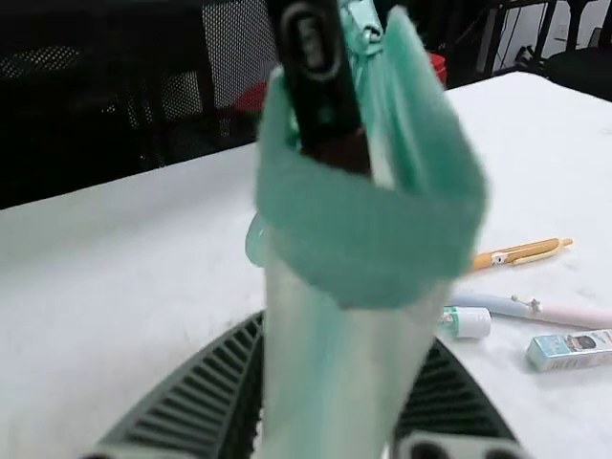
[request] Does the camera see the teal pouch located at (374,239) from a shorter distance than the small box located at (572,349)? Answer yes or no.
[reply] yes
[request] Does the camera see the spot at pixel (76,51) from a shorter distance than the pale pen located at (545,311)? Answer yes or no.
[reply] no
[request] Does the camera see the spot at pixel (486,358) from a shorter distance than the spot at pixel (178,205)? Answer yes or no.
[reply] yes
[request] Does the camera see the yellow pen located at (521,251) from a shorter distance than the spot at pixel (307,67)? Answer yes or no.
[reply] no
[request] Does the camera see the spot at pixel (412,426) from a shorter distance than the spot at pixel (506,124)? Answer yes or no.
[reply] yes
